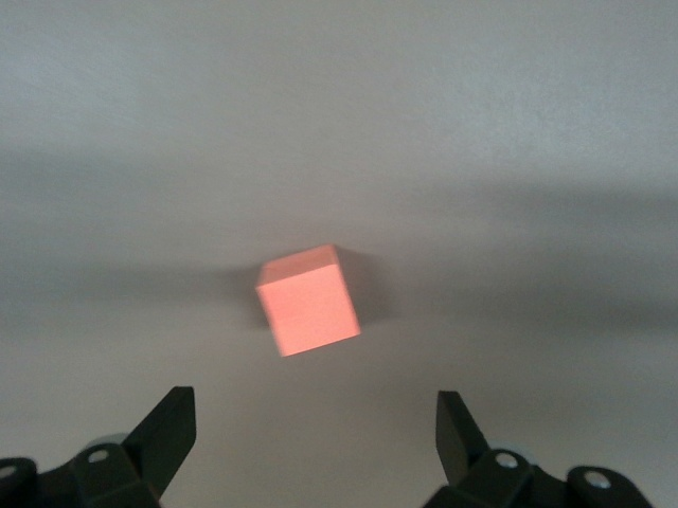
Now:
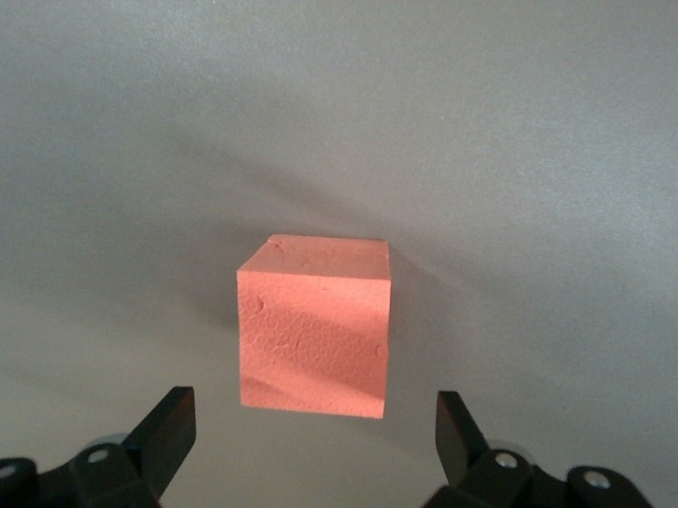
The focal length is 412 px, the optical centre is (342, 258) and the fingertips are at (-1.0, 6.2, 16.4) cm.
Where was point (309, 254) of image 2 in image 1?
[289, 265]
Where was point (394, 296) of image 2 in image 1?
[346, 274]
